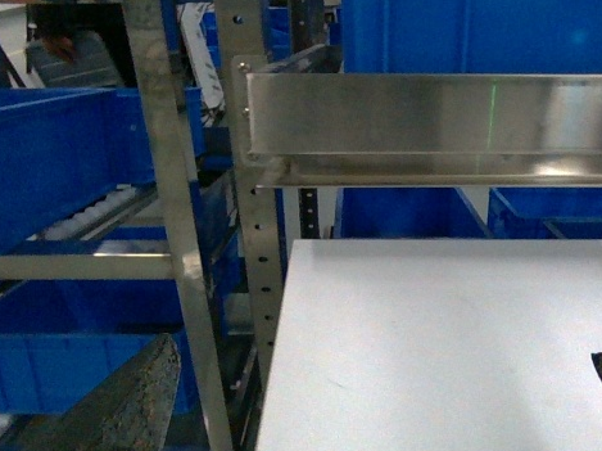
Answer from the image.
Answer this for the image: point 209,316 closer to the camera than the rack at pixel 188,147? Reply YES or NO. NO
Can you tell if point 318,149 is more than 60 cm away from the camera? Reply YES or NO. NO
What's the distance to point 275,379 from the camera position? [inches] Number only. 15.5
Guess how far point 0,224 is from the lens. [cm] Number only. 66.7
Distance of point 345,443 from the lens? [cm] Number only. 34.0
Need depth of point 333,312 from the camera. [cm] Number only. 45.8
